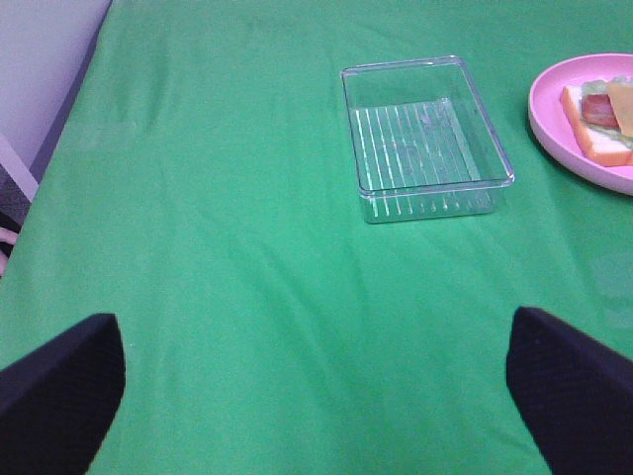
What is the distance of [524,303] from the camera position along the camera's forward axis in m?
0.39

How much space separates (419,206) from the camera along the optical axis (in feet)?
1.49

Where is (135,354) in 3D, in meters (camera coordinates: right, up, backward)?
(-0.141, -0.109, -0.385)

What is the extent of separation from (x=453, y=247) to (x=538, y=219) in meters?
0.09

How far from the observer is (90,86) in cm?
62.7

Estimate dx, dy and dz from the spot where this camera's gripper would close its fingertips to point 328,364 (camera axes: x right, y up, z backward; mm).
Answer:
(11, -81, -249)

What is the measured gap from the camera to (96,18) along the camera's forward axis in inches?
28.23

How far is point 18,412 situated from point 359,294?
0.34m

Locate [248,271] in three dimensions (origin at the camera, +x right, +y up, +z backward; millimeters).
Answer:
(-58, -49, -429)

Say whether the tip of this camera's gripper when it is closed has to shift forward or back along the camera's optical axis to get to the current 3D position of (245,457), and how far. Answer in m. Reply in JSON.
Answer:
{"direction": "forward", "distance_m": 0.211}

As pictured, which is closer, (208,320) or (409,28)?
(208,320)

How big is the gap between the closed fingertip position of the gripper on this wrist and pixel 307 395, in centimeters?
25.5

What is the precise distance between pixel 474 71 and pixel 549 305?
1.058 ft

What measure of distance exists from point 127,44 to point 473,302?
578mm

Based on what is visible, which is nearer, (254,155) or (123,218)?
(123,218)

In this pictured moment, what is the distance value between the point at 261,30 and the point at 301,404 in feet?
1.73

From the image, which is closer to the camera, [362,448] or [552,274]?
[362,448]

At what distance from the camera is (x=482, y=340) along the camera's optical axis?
375mm

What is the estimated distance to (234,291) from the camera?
1.365 ft

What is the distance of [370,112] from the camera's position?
0.56 meters

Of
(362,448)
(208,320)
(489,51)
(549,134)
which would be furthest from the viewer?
(489,51)

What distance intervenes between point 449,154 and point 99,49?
50.0 centimetres

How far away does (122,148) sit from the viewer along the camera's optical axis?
54.6 cm

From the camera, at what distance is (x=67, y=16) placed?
2.132 feet

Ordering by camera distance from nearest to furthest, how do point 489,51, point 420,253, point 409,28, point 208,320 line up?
point 208,320, point 420,253, point 489,51, point 409,28

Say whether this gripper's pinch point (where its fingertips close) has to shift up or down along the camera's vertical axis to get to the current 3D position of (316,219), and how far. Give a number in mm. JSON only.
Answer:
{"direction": "up", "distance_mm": 29}

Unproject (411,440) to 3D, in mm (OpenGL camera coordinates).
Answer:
(66, -152, -332)
